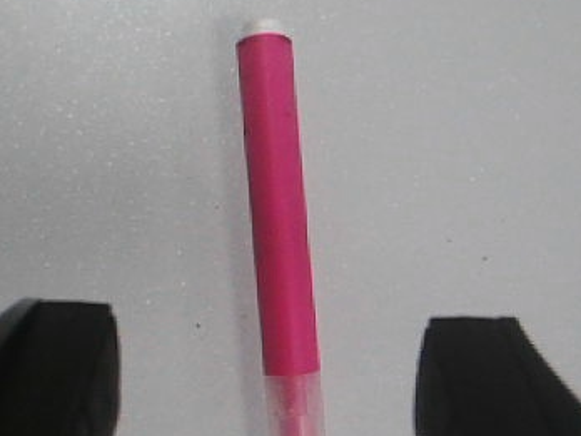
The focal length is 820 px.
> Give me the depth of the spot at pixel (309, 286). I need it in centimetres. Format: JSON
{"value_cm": 22.3}
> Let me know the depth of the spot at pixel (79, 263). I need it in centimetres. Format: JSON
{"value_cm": 22.7}
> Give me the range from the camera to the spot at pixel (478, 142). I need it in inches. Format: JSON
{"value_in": 9.5}
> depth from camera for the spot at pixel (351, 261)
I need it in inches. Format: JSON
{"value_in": 9.2}
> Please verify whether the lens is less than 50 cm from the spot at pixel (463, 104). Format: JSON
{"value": true}
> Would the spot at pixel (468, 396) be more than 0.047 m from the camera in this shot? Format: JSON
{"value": true}
